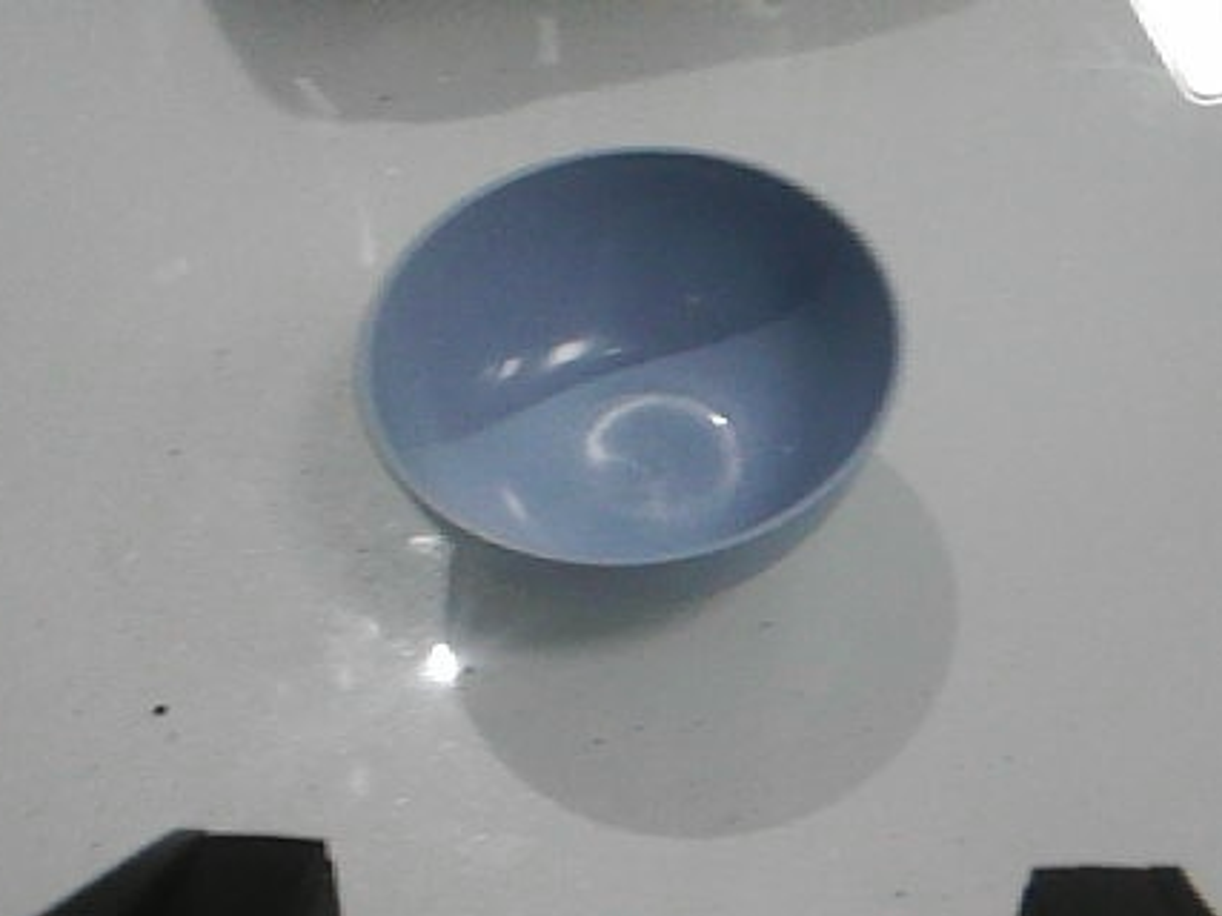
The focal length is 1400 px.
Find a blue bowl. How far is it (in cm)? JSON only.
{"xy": [628, 359], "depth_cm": 40.9}
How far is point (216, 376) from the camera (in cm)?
42.4
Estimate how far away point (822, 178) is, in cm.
45.7
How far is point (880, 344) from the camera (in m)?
0.353
